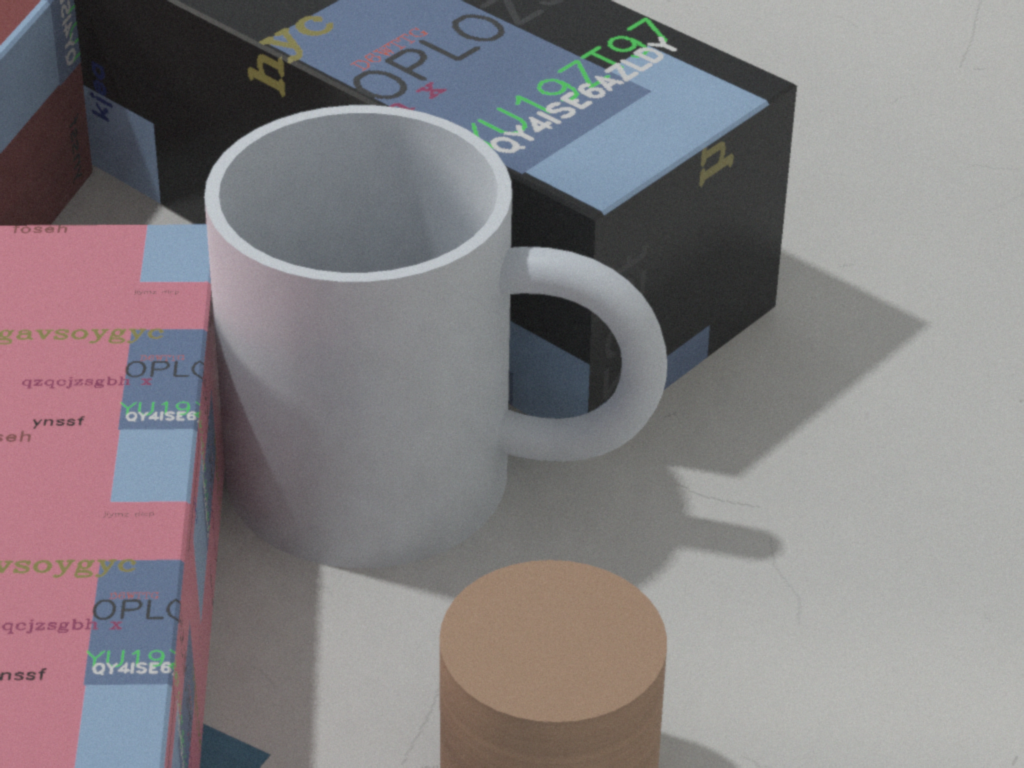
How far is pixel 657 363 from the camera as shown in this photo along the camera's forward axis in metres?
0.564

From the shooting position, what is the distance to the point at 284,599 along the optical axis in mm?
576

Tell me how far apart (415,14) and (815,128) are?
0.141 metres

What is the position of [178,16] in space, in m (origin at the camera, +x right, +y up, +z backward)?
(-0.083, 0.092, -0.645)

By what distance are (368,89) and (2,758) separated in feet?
0.689

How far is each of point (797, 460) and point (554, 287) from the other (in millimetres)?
93

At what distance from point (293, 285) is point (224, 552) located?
81 mm

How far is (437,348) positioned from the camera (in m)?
0.551

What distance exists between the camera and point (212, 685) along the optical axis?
556mm

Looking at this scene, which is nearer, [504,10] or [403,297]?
[403,297]

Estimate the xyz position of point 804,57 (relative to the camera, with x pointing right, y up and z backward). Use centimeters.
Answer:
(8.6, 9.6, -75.5)

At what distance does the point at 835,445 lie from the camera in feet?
2.034

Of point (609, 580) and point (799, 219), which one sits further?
point (799, 219)

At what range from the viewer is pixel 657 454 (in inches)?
24.27

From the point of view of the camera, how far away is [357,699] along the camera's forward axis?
553 millimetres

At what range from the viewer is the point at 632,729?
501 millimetres

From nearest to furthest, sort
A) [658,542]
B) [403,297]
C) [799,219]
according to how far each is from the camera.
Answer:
[403,297] < [658,542] < [799,219]
